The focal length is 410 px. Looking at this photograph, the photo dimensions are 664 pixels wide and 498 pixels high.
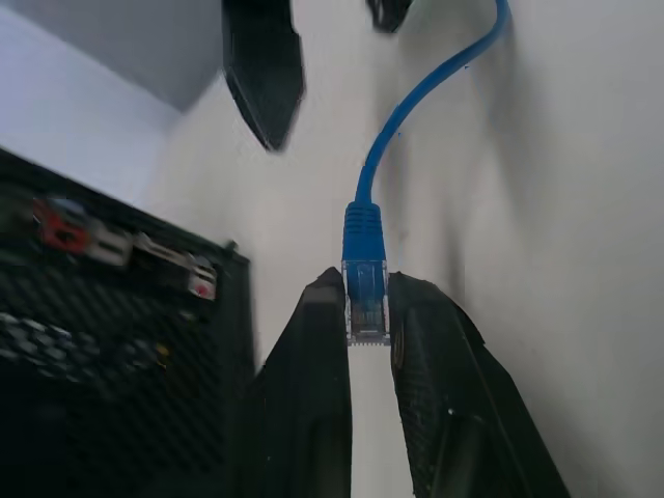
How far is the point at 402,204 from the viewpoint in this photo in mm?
191

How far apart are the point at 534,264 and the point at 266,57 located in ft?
0.370

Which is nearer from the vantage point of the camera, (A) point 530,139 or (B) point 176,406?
(A) point 530,139

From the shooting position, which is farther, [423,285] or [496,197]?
[496,197]

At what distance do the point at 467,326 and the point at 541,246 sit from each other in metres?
0.077

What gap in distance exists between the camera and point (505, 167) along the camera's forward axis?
15.6 centimetres

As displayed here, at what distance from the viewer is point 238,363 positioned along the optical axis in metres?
0.241

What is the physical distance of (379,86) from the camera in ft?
0.802

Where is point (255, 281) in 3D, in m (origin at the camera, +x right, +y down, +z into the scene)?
(-0.055, 0.022, 0.297)

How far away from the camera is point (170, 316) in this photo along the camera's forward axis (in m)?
0.229

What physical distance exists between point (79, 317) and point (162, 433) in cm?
6.8

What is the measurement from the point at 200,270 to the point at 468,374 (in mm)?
230

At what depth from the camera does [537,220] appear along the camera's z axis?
0.452ft

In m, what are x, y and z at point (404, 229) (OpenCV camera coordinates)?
(0.032, -0.010, 0.184)

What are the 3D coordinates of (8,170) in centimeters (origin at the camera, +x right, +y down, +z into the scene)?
(-17.3, -4.3, 21.5)

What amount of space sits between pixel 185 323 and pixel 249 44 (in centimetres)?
15.8

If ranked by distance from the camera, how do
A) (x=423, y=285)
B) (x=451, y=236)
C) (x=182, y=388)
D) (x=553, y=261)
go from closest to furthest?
(x=423, y=285)
(x=553, y=261)
(x=451, y=236)
(x=182, y=388)

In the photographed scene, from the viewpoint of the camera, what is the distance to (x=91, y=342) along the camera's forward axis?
18.9 centimetres

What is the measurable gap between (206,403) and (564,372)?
168 millimetres

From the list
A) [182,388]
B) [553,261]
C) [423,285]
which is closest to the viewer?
[423,285]

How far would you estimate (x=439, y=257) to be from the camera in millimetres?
164

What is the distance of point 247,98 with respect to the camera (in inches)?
5.37

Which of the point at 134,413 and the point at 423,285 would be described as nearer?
the point at 423,285
